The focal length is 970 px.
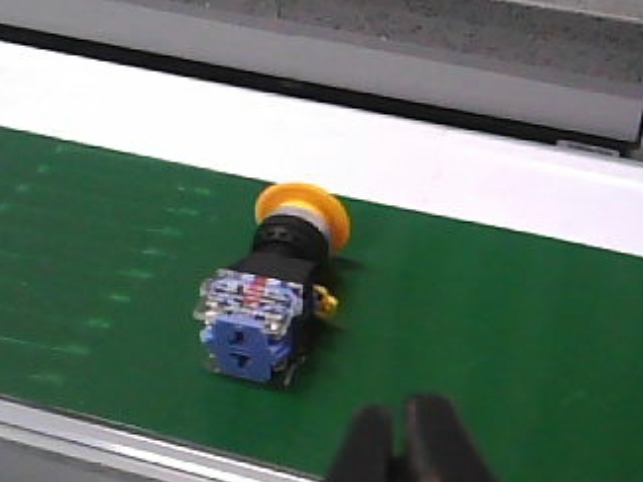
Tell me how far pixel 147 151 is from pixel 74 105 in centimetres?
7.2

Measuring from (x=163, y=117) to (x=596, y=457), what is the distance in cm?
38.3

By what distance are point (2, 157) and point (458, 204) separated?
0.240 meters

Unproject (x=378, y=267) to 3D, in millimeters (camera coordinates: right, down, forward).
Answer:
(23, 11, 395)

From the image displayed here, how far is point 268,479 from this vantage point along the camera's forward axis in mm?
320

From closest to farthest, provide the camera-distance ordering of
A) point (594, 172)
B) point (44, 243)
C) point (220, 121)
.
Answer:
point (44, 243) → point (594, 172) → point (220, 121)

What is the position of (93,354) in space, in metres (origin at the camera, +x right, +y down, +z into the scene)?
(-0.081, 0.041, 0.358)

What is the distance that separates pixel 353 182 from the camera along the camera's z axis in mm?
564

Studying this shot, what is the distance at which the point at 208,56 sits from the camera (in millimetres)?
642

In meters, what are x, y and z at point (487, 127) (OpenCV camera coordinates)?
(0.106, -0.072, 0.612)

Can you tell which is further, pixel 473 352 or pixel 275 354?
pixel 473 352

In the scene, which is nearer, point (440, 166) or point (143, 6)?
point (440, 166)

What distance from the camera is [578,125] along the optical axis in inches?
23.09

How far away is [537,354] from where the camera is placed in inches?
14.02

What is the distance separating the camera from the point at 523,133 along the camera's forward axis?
605 mm

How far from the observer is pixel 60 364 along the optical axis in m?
0.354

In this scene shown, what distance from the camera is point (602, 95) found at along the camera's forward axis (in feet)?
1.865

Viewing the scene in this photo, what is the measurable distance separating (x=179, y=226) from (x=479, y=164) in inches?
8.92

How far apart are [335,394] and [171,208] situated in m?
0.128

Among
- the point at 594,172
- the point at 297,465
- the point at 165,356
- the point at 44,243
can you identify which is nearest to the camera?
the point at 297,465

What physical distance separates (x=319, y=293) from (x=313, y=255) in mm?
15

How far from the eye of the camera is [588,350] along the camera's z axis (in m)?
0.358

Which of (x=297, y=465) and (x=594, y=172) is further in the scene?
(x=594, y=172)
